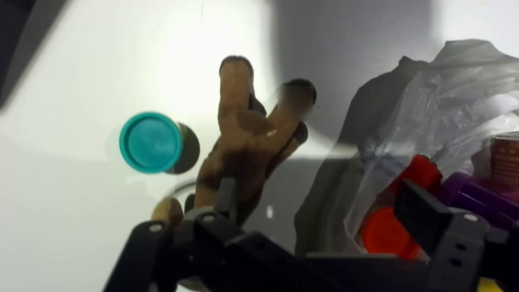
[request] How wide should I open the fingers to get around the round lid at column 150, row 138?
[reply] 5.1 cm
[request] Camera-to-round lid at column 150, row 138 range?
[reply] 25.0 cm
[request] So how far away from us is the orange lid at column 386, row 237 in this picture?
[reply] 25.7 cm
